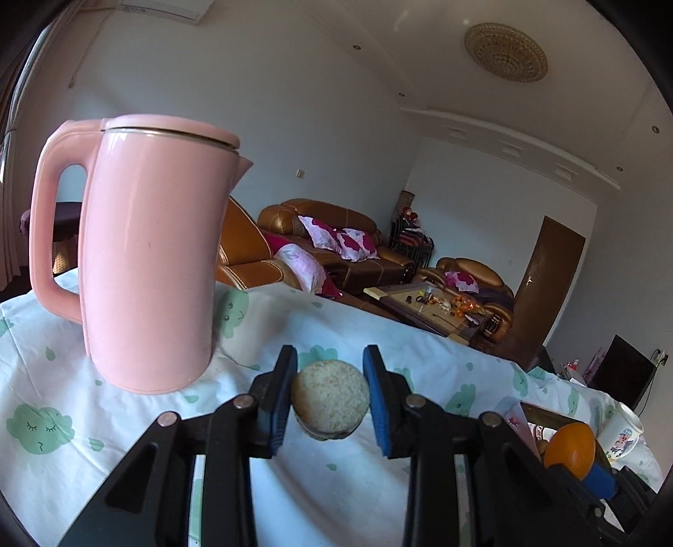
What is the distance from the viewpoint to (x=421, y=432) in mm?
63

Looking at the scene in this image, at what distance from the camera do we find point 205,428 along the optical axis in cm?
6.8

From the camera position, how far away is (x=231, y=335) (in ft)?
0.878

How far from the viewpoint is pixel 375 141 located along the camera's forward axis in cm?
329.0

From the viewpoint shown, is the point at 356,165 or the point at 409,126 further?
the point at 409,126

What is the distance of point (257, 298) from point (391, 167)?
423.2 cm

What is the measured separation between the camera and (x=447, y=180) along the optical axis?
397.8 cm

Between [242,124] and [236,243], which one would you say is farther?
[242,124]

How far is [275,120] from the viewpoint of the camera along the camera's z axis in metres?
2.089

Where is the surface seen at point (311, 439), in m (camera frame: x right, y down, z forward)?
(-0.015, 0.127, 0.189)

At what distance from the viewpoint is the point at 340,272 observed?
2.278 metres

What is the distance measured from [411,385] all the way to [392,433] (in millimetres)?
224

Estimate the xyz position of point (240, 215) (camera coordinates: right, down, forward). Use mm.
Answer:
(-399, -327, 1089)

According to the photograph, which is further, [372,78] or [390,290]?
[372,78]

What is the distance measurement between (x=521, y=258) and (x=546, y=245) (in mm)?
534

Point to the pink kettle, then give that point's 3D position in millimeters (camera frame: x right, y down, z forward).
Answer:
(147, 261), at (-119, -17, 139)

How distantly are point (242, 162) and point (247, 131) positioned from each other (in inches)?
90.69

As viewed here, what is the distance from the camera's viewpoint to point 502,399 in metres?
0.265
